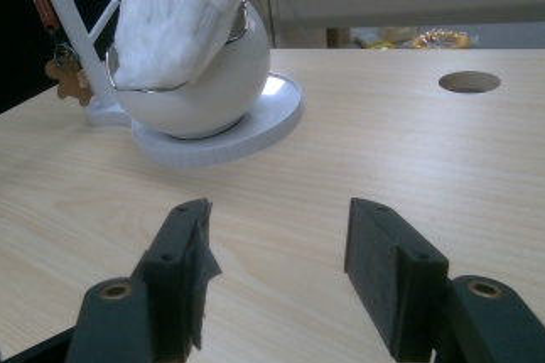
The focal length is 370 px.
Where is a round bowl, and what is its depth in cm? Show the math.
Location: (189, 112)
Edge pixels: (122, 104), (269, 55)
Apparent span = √((269 - 122)² + (104 - 55)²) = 155 px
Physical span ≈ 12.2 cm
Depth = focal length · physical span / apparent span = 370 · 12.2 / 155 = 29.1 cm
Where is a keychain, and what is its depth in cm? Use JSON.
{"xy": [63, 70], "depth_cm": 39.0}
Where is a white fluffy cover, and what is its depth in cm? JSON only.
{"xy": [172, 31], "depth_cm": 22.6}
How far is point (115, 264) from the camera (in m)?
0.240
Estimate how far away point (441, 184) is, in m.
0.241
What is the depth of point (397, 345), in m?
0.077
